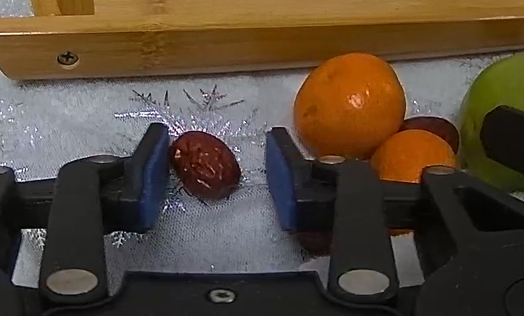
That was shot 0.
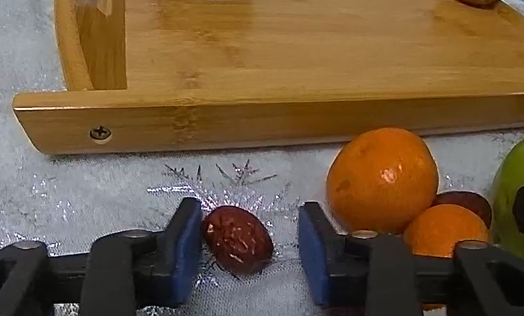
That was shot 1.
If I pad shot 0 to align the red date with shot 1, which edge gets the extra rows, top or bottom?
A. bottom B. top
B
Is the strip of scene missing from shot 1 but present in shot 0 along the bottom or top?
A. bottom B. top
A
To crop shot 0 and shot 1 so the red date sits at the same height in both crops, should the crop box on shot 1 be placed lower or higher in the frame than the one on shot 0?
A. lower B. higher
A
